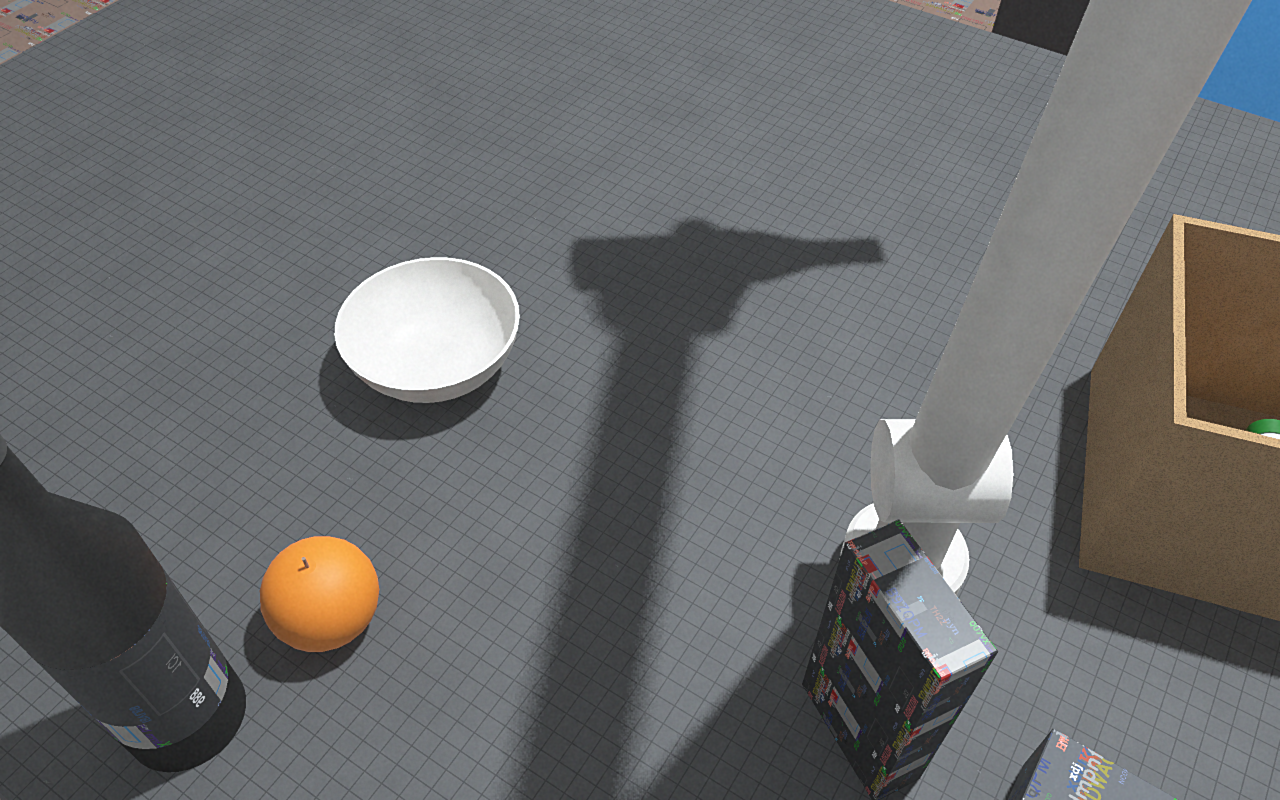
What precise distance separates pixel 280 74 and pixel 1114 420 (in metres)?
0.917

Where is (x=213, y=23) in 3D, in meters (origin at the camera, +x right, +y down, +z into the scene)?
(-0.498, -0.439, 1.201)

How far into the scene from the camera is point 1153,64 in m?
0.363

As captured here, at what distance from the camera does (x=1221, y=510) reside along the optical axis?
2.157 ft

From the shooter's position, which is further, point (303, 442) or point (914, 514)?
point (303, 442)

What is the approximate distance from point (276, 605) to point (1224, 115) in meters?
1.056

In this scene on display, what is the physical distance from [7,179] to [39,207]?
0.063 m

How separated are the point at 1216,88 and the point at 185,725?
217.3 centimetres

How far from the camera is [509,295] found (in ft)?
2.781

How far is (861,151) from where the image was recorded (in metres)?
1.054

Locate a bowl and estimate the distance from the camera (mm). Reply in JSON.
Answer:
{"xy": [428, 328], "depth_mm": 886}

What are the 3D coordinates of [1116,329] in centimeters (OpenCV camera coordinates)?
(37.8, -5.6, 81.6)

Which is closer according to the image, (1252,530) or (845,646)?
(845,646)

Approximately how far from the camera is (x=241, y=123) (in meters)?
1.079

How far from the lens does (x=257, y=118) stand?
108.4cm

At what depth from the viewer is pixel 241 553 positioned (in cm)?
75.0

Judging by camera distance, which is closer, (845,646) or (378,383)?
(845,646)

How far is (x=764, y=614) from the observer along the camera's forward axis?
0.721 meters
